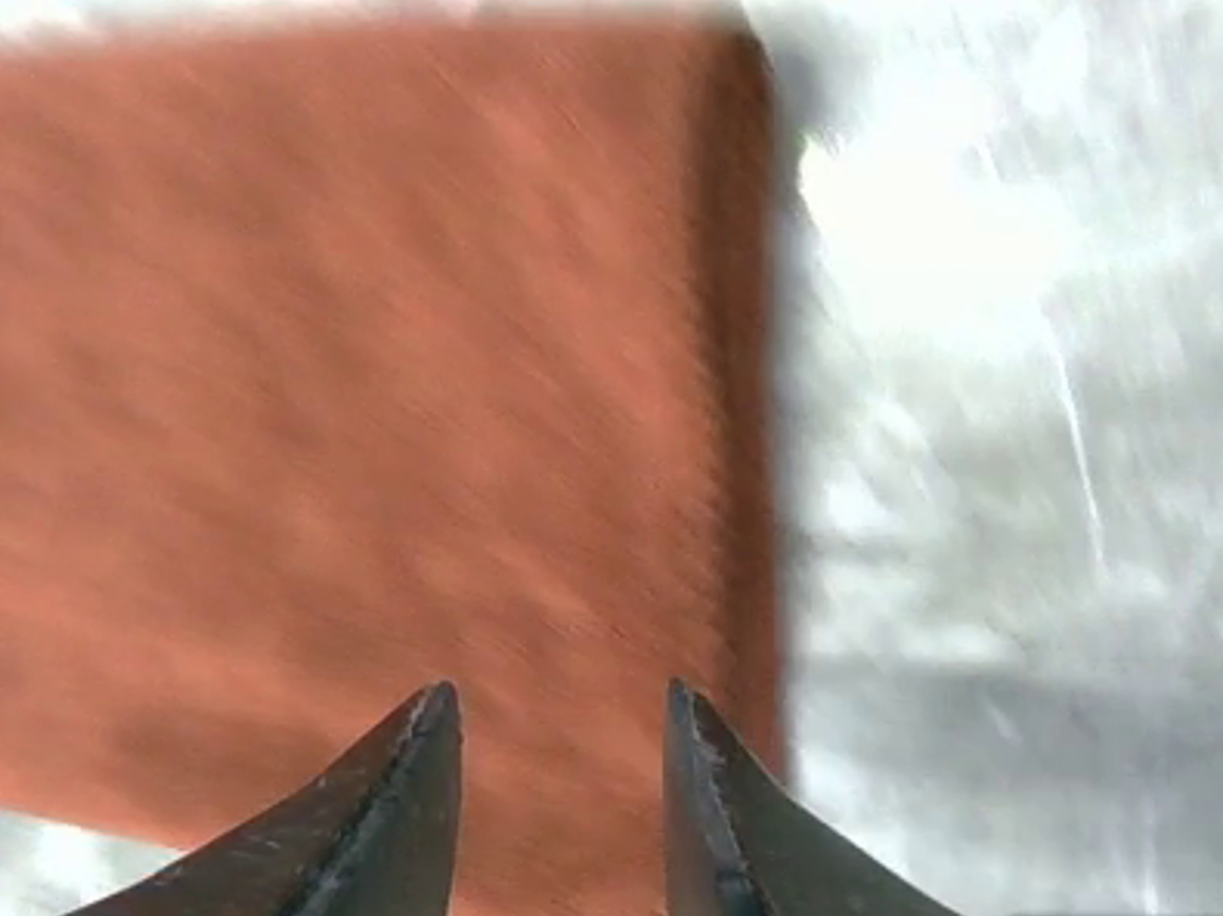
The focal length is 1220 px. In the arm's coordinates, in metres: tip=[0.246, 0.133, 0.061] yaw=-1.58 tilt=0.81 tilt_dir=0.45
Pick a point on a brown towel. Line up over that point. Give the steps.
Brown towel: at (85, 419)
Where the gripper would land: (674, 652)
Gap right in the image ≈ -0.113 m
Gap up in the image ≈ 0.033 m
Image right, in the arm's axes = (cos(yaw), sin(yaw)) = (cos(-1.58), sin(-1.58)) = (-0.009, -1.000)
Image up, in the arm's axes = (-sin(yaw), cos(yaw)) = (1.000, -0.009)
Move = gap right * image right + gap up * image up = -0.113 * (-0.009, -1.000) + 0.033 * (1.000, -0.009) = (0.034, 0.113) m
Target = tip + move = (0.246, 0.133) + (0.034, 0.113) = (0.280, 0.246) m
Length of the move = sqrt(0.034^2 + 0.113^2) = 0.118 m
Lined up before moving (within 0.02 m)? 0.118 >= 0.02, so no
